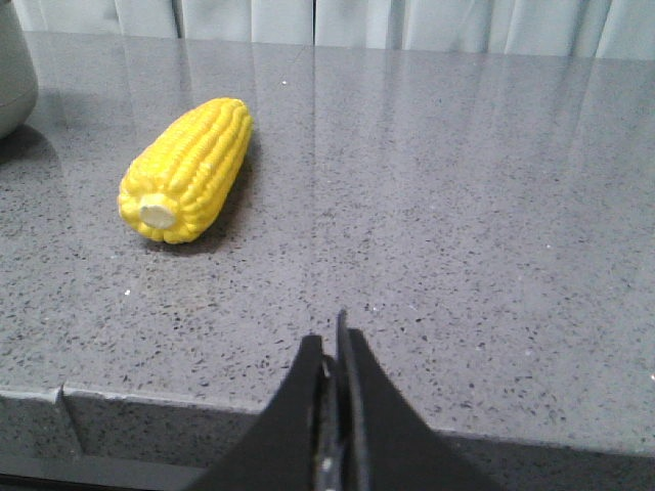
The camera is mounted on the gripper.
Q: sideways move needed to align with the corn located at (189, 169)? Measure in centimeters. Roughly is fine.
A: 7 cm left.
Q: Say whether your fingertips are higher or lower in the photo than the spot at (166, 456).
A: Higher.
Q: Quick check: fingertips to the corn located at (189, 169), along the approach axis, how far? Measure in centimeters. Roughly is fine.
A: 15 cm.
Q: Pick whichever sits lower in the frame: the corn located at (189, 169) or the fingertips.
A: The fingertips.
